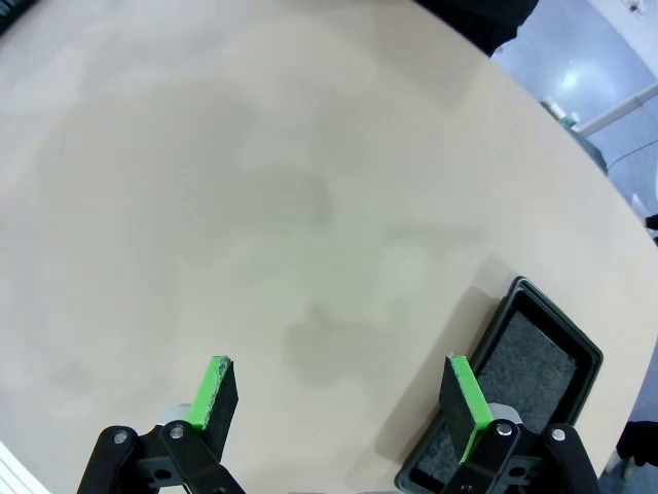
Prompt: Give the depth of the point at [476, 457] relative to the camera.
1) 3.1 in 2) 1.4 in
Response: 1) 3.1 in

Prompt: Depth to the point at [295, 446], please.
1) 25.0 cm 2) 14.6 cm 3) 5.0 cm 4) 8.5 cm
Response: 1) 25.0 cm

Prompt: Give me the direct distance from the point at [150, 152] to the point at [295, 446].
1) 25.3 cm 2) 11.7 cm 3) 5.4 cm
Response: 1) 25.3 cm

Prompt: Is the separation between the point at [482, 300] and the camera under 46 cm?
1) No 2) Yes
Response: 2) Yes

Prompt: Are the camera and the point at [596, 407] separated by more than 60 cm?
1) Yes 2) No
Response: 2) No

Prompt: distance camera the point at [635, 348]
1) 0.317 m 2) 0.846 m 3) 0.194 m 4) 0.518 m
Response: 1) 0.317 m

